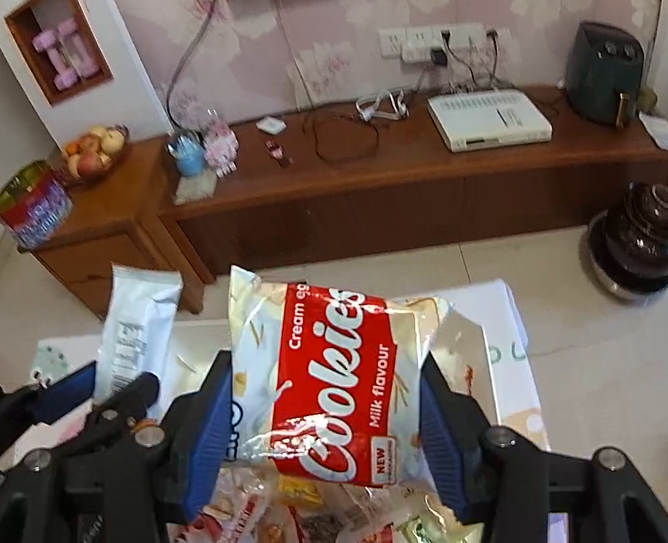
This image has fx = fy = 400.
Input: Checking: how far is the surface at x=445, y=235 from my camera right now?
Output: 1.219 m
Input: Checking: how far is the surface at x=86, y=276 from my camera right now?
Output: 1.089 m
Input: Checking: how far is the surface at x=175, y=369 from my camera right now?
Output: 0.389 m
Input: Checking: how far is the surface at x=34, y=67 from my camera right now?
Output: 0.869 m
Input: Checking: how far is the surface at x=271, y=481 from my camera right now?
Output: 0.316 m
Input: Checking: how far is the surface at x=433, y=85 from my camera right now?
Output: 1.183 m
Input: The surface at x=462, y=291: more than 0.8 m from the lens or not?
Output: no
